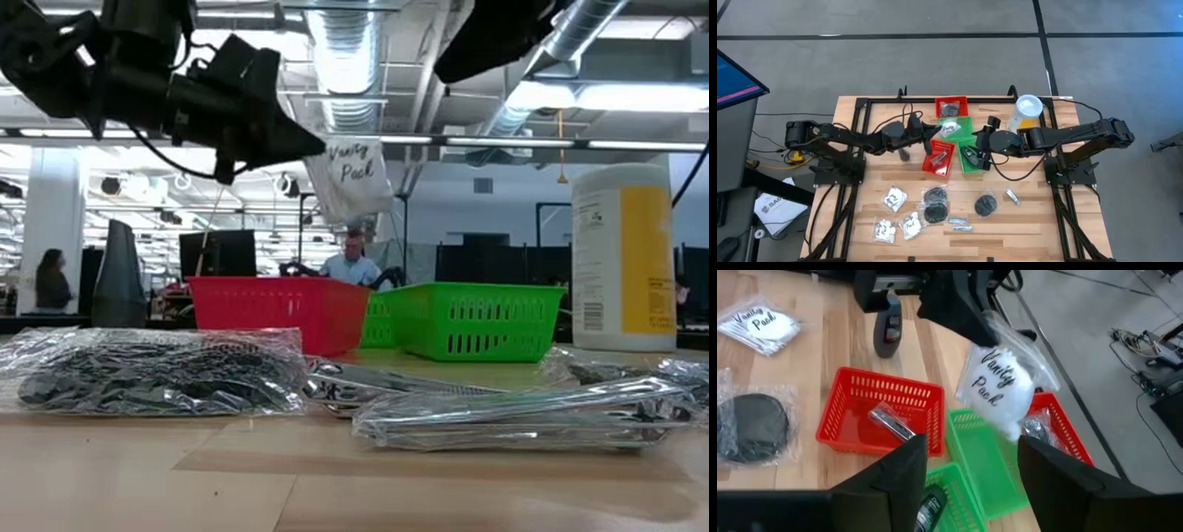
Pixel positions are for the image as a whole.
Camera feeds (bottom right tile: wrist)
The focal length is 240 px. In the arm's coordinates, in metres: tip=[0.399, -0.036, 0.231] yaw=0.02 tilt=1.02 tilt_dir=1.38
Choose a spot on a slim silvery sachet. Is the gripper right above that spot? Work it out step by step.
Slim silvery sachet: pixel (889, 422)
Going straight down, the gripper lands at: (895, 523)
Offset right in the image: about -0.029 m
Offset up in the image: about 0.134 m
Image right, in the arm's axes = (cos(yaw), sin(yaw)) = (cos(0.02), sin(0.02)) = (1.000, 0.020)
Image up, in the arm's axes = (-sin(yaw), cos(yaw)) = (-0.020, 1.000)
Move = offset right * image right + offset up * image up = -0.029 * (1.000, 0.020) + 0.134 * (-0.020, 1.000) = (-0.032, 0.133) m
New position = tip + move = (0.399, -0.036) + (-0.032, 0.133) = (0.367, 0.097) m
Distance to move = sqrt((-0.032)^2 + 0.133^2) = 0.137 m
Lined up (within 0.02 m)? 0.137 >= 0.02, so no
